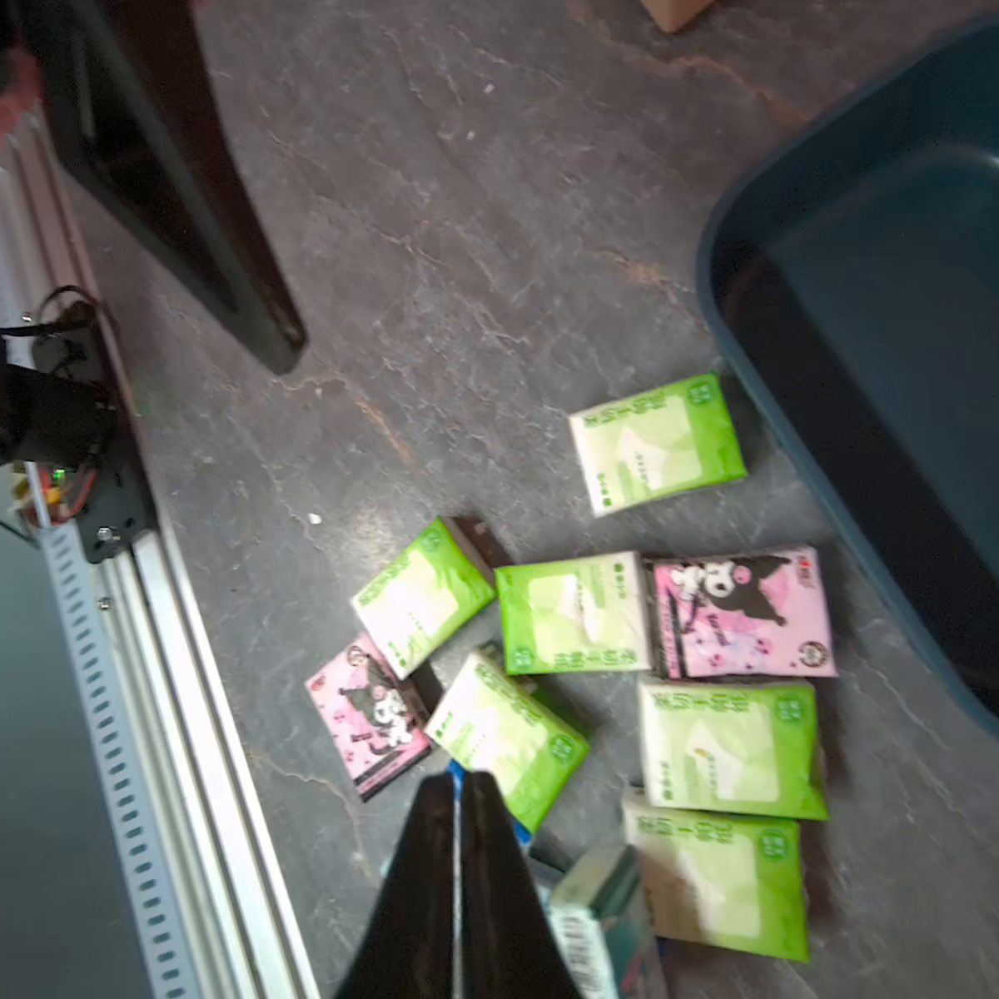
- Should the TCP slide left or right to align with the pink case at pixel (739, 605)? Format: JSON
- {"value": "right"}
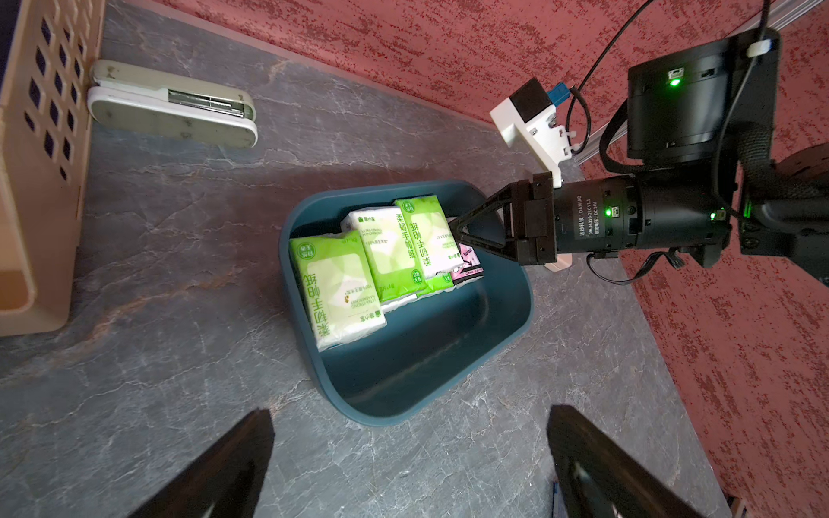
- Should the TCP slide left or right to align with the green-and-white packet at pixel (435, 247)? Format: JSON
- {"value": "right"}
